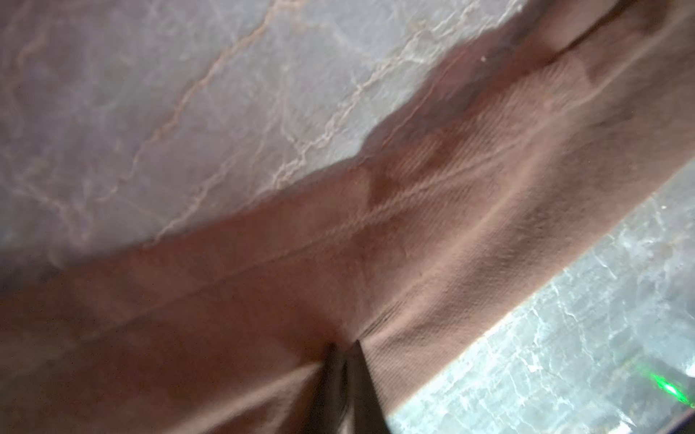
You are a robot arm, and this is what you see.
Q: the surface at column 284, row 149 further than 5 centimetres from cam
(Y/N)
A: Y
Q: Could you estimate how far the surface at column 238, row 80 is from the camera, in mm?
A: 68 millimetres
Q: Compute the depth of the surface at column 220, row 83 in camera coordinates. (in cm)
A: 6.8 centimetres
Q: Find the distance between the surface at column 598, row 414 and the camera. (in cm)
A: 17.8 centimetres
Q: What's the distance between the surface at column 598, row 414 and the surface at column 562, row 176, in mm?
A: 196 millimetres
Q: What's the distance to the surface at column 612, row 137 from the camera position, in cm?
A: 9.8 centimetres
